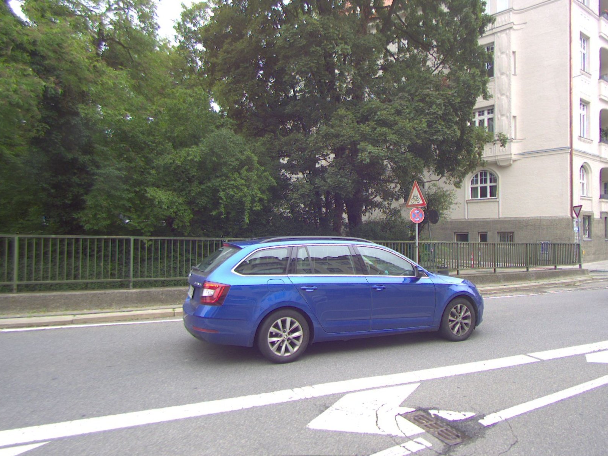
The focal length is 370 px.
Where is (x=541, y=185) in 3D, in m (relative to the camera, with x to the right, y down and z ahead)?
(14.57, -2.51, 22.56)

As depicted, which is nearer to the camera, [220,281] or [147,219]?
[220,281]

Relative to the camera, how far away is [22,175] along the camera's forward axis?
12.5m

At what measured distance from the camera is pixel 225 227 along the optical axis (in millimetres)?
14373

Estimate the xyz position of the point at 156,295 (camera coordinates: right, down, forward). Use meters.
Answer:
(-2.91, 1.27, 7.45)

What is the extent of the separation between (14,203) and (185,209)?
512 cm

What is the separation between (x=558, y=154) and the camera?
72.2 ft

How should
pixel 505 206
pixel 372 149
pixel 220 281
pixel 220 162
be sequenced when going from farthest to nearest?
1. pixel 505 206
2. pixel 220 162
3. pixel 372 149
4. pixel 220 281

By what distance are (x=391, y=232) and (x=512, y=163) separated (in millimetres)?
10875

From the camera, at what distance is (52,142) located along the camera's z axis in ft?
36.4

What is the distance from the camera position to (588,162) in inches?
925

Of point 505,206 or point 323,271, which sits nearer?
point 323,271

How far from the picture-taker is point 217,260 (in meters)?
4.40

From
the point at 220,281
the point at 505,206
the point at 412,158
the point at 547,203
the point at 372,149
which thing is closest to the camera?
the point at 220,281

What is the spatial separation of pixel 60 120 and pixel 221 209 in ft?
16.5

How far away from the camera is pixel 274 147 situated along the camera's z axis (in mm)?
16992

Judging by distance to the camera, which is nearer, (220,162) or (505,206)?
(220,162)

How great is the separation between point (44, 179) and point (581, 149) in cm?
2757

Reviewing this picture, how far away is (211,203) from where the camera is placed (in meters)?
13.6

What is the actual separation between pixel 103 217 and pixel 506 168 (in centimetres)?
2295

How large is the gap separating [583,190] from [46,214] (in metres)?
28.7

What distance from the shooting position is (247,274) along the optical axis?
173 inches

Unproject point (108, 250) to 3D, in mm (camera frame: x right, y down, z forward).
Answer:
(-6668, 755, 12952)
